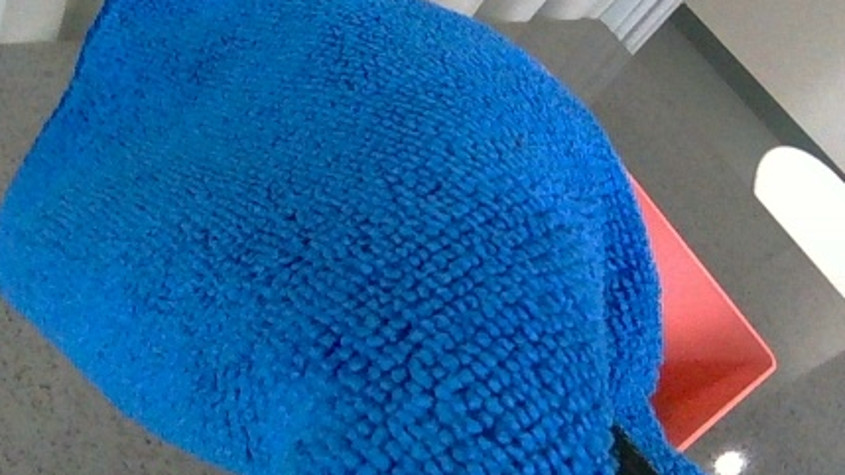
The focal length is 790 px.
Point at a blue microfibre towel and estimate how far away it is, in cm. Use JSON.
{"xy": [310, 219], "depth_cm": 9.0}
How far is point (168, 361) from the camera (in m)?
0.088
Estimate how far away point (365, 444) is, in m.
0.069
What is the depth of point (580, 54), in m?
1.065
